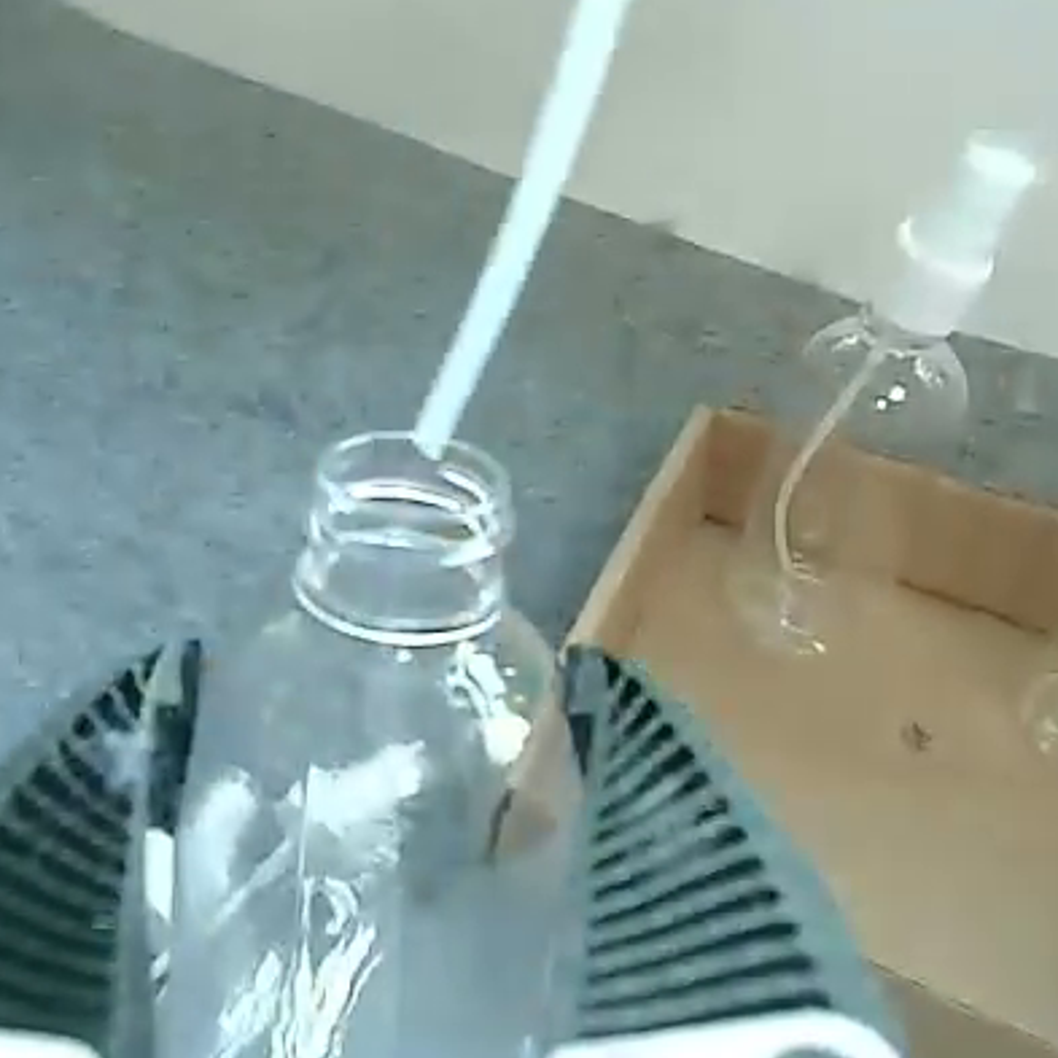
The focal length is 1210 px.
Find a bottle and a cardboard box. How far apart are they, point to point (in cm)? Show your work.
Bottle: pixel (881, 383), depth ≈ 28.7 cm
Cardboard box: pixel (1053, 924), depth ≈ 27.6 cm
Offset in the image plane ≈ 12.8 cm
Depth offset = 28.7 − 27.6 = 1.1 cm
Total distance = √(offset in the image plane² + depth offset²) = √(12.8² + 1.1²) = 12.8 cm
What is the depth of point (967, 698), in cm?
32.6
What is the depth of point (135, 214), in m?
0.515
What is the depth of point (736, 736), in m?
0.313
